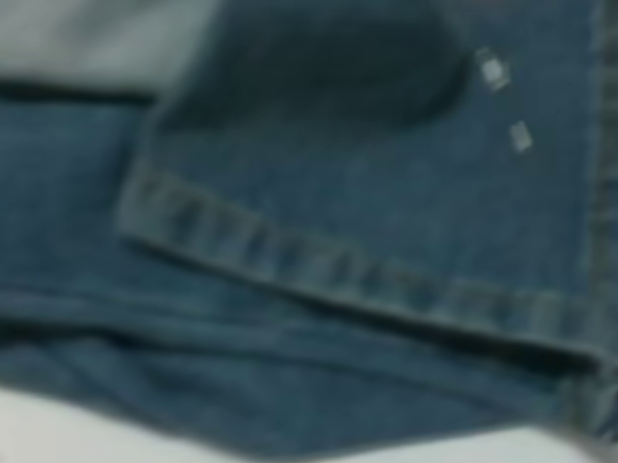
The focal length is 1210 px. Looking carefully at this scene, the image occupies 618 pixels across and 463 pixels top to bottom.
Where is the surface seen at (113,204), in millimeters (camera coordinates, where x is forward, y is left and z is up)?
(326, 52, 7)

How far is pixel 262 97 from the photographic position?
1.081ft

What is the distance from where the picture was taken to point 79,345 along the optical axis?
1.103 feet

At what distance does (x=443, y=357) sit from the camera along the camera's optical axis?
1.142ft

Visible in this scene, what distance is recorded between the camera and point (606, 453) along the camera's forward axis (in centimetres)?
37.9

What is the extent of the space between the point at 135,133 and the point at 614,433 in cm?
17.2

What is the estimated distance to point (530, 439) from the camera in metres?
0.369

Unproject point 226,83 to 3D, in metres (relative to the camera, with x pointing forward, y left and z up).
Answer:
(0.329, 0.022, 0.040)

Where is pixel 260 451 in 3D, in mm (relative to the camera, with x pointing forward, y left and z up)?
(347, 14, -63)

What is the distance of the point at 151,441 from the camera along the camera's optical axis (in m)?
0.353

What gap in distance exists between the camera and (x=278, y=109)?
330mm

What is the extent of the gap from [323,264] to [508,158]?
6.3 cm

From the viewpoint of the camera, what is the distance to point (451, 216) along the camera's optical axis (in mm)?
343

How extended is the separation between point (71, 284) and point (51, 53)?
0.062 meters

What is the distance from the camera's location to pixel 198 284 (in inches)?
12.82

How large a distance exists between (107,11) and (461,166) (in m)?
0.106

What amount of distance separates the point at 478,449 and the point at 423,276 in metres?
0.061

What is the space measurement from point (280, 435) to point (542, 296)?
3.38 inches
